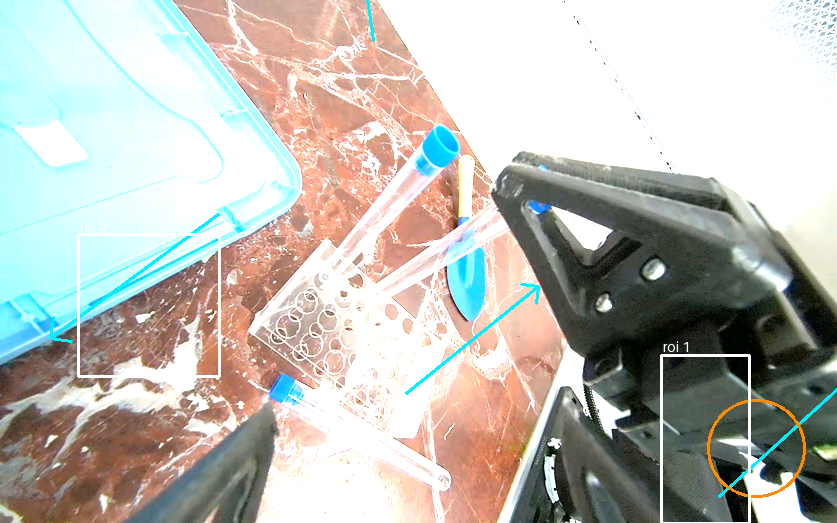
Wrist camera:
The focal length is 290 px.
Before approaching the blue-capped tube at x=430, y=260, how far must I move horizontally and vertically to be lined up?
right by 11 millimetres and up by 4 millimetres
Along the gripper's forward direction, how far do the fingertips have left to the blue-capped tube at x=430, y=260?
around 105 millimetres
